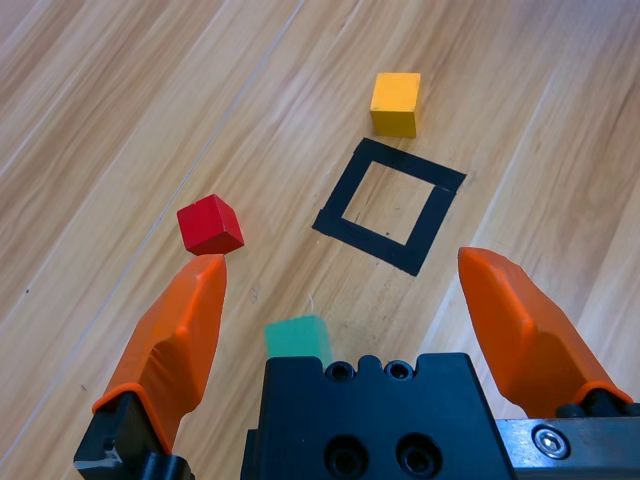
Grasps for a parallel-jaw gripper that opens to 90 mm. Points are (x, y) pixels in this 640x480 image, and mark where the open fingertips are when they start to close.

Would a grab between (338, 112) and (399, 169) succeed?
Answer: No

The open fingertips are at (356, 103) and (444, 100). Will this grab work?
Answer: Yes

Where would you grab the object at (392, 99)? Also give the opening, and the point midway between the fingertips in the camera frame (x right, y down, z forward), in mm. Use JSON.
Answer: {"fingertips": [[365, 111], [430, 114]], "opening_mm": 60, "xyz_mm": [73, -121, 366]}

